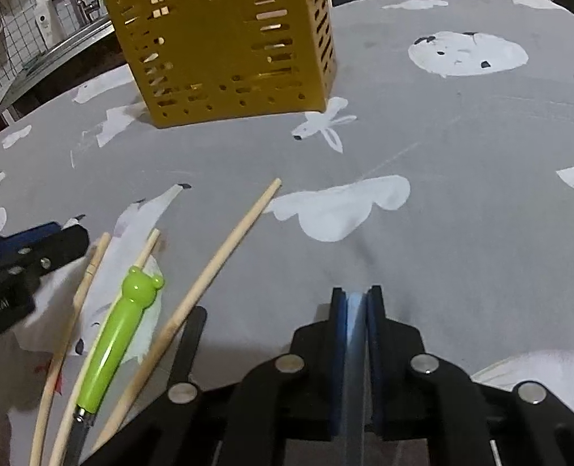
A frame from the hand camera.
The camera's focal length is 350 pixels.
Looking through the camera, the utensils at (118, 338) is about 15 centimetres away.
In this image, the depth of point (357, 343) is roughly 12 centimetres.
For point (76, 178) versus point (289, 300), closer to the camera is point (289, 300).
